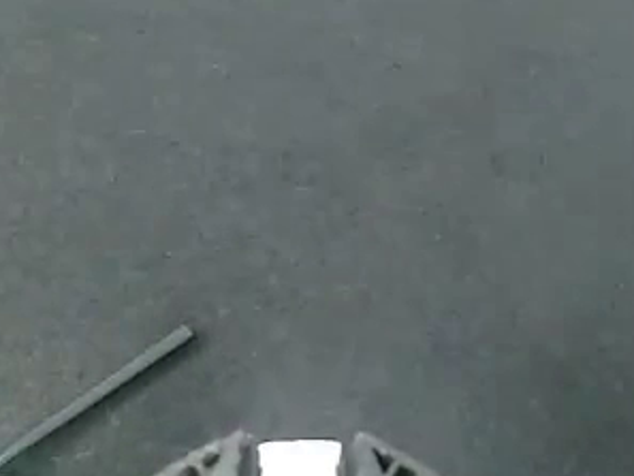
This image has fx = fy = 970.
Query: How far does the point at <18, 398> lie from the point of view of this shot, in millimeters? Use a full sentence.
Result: Seen from the camera, the point at <18, 398> lies at a depth of 270 mm.
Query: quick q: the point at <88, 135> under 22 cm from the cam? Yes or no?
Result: No
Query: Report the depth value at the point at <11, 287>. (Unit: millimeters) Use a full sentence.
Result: The camera sees the point at <11, 287> at a depth of 288 mm.
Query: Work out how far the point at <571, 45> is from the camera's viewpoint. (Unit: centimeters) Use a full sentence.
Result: From the viewpoint of this photo, the point at <571, 45> is 31 cm away.
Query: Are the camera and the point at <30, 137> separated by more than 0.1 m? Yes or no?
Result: Yes
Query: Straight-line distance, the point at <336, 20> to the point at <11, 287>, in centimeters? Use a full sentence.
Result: A straight line from the point at <336, 20> to the point at <11, 287> would be 13 cm long.
